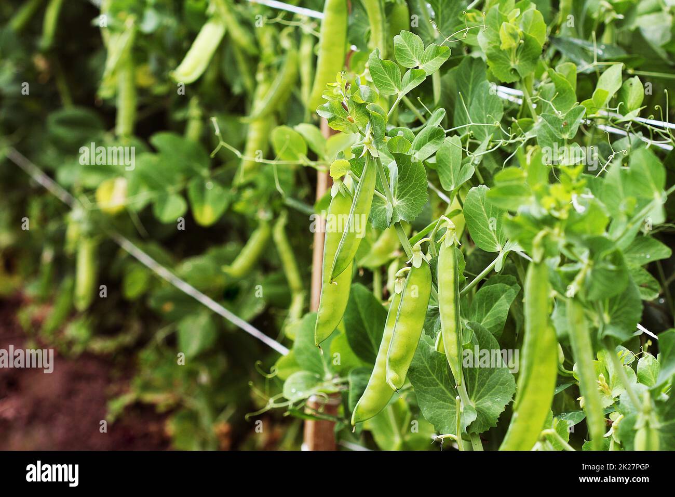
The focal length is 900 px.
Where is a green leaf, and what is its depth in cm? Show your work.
Location: (364, 323)
Edge pixels: (360, 283), (368, 363)
Apparent size = √((368 - 360)² + (363 - 283)²) = 80 px
True size ≈ 4.8 cm
Depth = focal length × true size / apparent size = 900 × 4.8 / 80 = 54.0 cm
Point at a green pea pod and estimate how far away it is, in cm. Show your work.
Location: (535, 364)
Edge pixels: (526, 449), (542, 262)
Apparent size = √((542 - 526)² + (449 - 262)²) = 188 px
True size ≈ 8.3 cm
Depth = focal length × true size / apparent size = 900 × 8.3 / 188 = 39.7 cm
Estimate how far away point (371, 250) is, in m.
0.570
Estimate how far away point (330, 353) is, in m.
0.559
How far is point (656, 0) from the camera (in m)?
0.598
